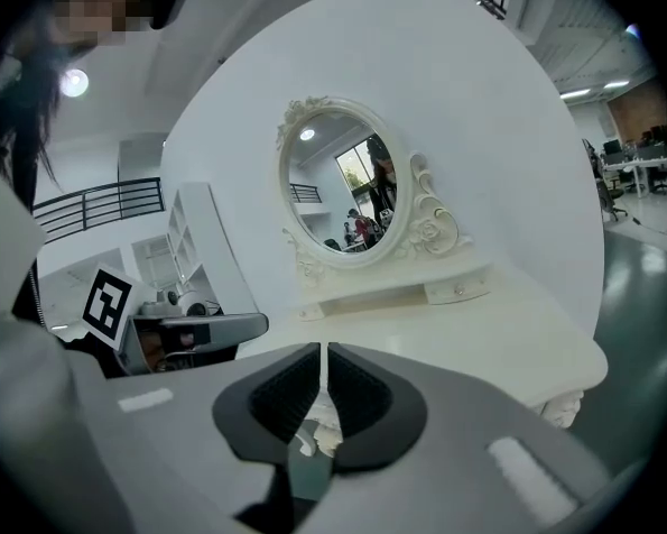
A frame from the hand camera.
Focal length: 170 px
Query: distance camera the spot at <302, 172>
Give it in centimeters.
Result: 65.2 centimeters
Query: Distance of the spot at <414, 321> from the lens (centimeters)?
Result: 41.4 centimeters
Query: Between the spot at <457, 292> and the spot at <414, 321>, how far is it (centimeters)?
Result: 13.5 centimeters
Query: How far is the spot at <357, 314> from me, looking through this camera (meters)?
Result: 0.587 meters
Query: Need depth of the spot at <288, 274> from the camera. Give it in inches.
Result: 35.1 inches
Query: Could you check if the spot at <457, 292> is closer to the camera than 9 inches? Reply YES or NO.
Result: NO
